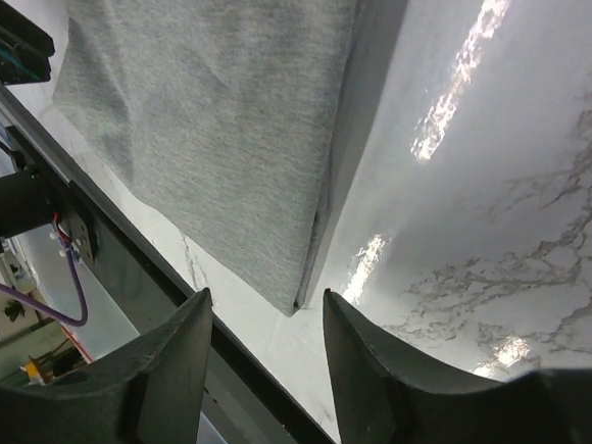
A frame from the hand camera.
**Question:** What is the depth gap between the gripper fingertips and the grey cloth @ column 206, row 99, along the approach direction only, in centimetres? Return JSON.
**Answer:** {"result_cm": 5.6}

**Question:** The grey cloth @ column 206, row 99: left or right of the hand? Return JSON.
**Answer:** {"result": "left"}

